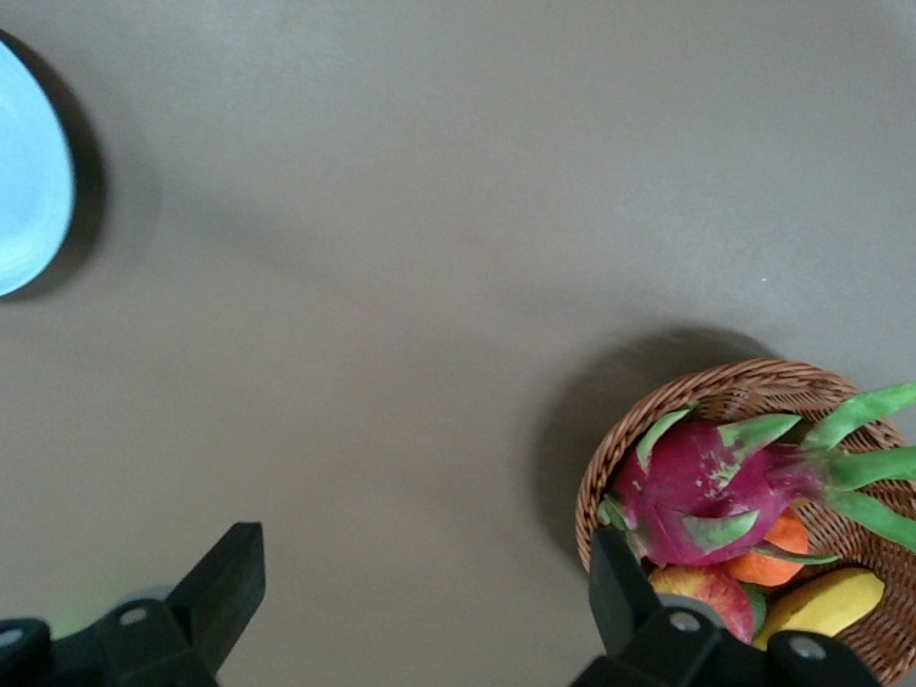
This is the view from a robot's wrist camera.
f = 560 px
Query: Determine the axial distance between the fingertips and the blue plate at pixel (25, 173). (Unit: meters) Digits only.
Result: 0.241
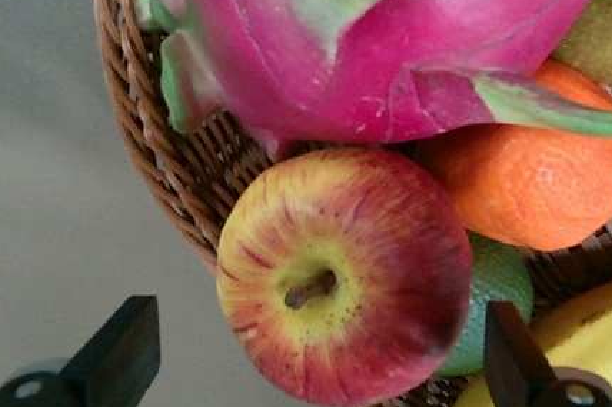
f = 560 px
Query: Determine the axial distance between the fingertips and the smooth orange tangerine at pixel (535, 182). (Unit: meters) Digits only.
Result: 0.011
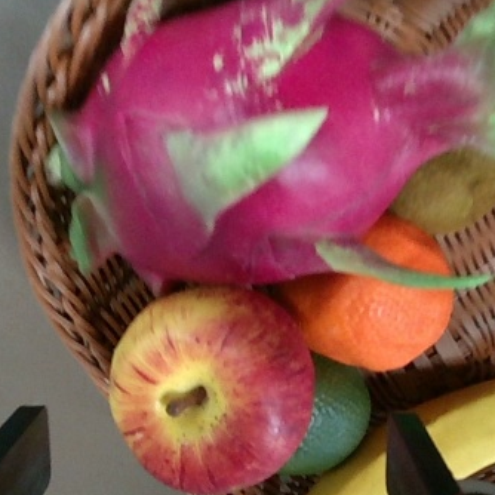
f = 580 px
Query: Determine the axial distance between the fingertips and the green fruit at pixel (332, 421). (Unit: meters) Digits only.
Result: 0.086
